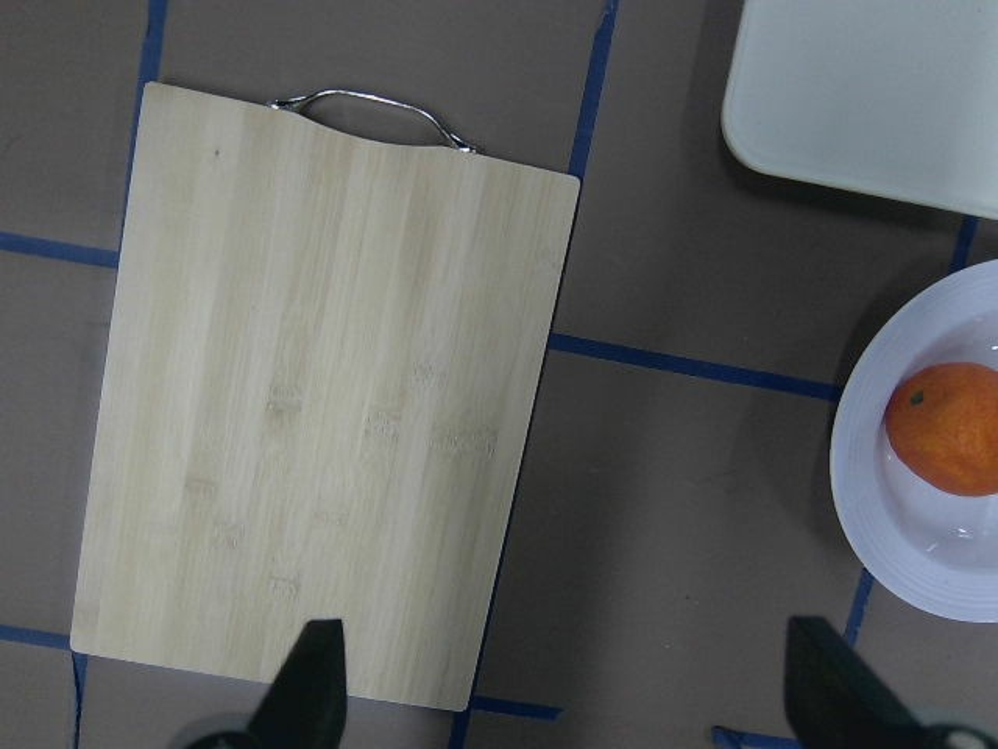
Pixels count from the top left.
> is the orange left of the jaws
no
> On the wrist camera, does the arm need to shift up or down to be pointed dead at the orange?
up
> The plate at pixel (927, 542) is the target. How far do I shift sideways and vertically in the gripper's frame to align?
right: 9.8 in, down: 2.9 in
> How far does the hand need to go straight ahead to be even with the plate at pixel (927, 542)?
10.9 in
